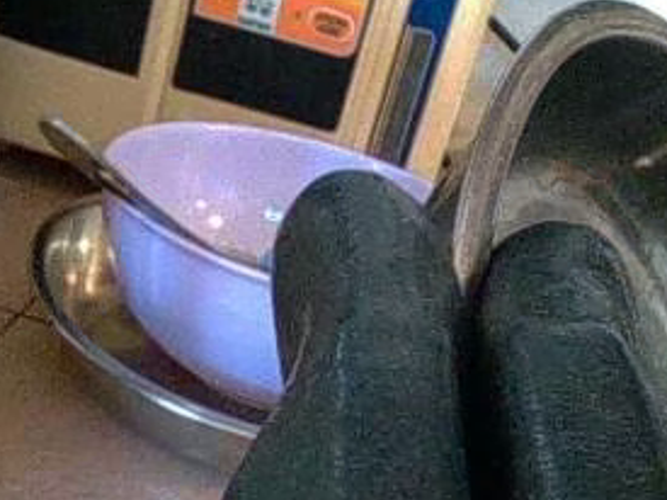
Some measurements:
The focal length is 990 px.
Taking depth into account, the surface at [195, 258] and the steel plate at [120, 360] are 4 cm apart.
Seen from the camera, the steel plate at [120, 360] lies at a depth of 29 cm.
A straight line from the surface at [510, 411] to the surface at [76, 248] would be 27 cm long.
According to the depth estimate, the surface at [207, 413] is 26 cm from the camera.
